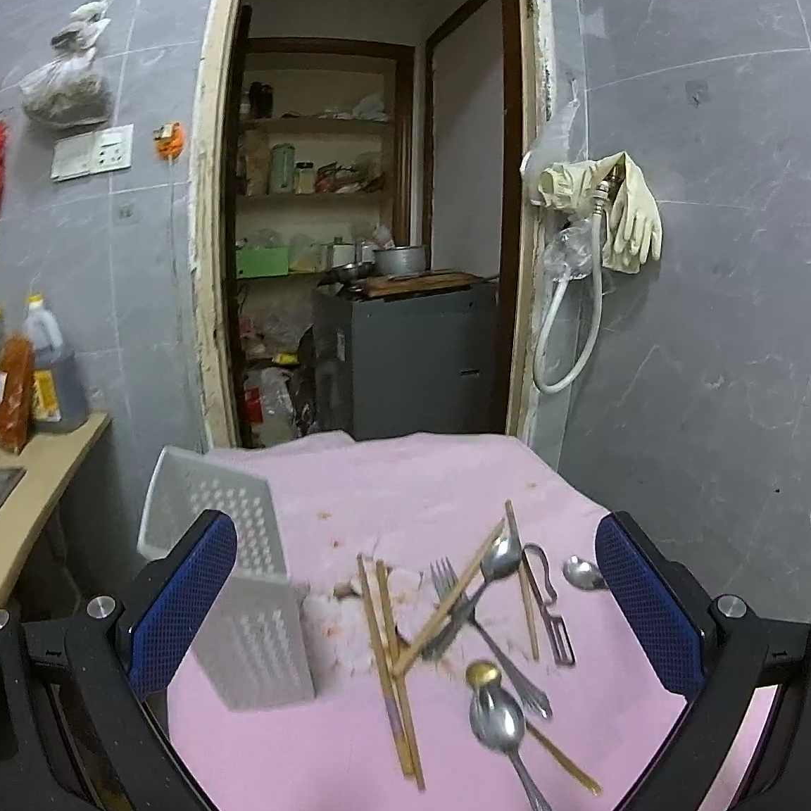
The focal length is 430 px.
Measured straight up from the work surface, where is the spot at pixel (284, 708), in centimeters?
0.0
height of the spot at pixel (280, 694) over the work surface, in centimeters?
2.0
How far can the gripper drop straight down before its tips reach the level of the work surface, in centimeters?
22.6
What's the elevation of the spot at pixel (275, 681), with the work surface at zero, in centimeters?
3.8
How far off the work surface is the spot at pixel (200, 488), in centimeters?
13.4
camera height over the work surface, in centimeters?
30.6
